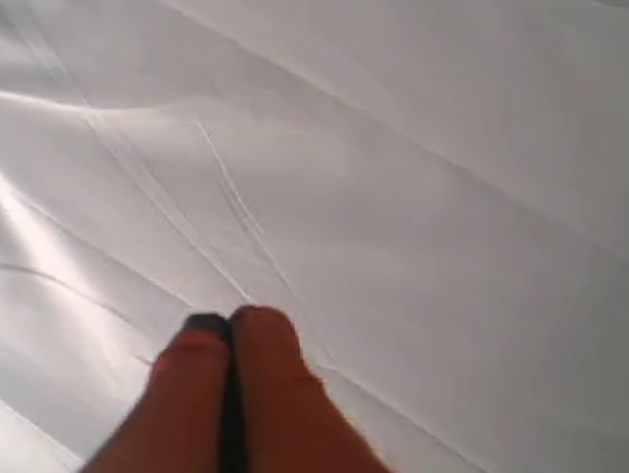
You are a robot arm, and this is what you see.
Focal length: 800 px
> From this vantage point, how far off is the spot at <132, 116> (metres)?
0.892 m.
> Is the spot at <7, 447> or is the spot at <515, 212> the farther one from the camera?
The spot at <7, 447>.
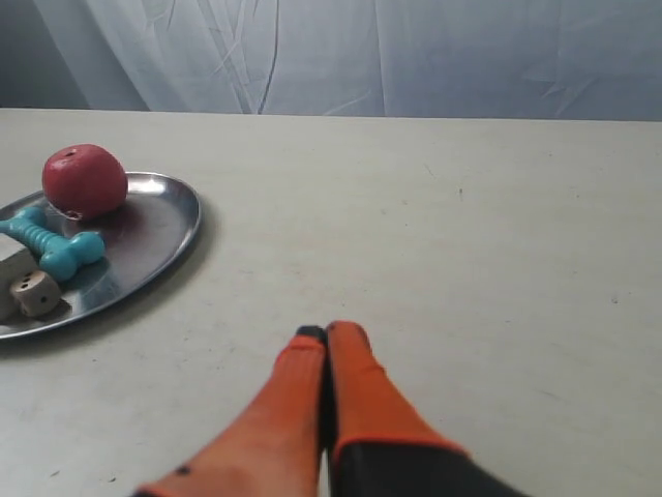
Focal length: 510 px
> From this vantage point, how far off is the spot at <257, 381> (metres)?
0.356 m.
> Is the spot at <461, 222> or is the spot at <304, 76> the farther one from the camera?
The spot at <304, 76>.
